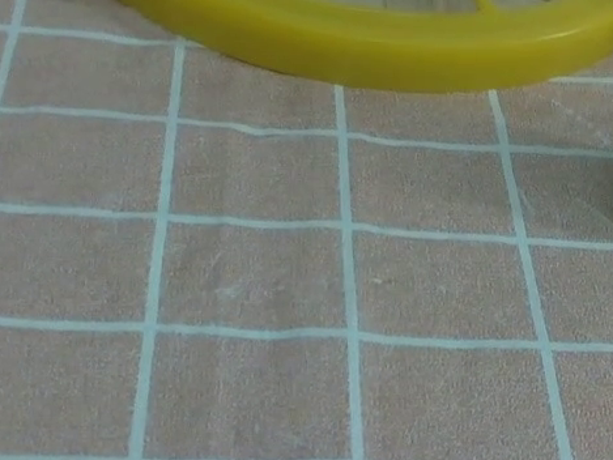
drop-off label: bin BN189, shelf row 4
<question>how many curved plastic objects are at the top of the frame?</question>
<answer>There is one curved plastic object at the top.</answer>
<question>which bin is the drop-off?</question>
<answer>The drop-off bin is BN189.</answer>
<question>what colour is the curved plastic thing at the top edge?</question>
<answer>Yellow</answer>
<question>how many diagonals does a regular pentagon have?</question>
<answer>A regular pentagon has five diagonals.</answer>
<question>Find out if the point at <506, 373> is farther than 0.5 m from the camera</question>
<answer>No</answer>
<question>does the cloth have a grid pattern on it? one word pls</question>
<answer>Yes</answer>
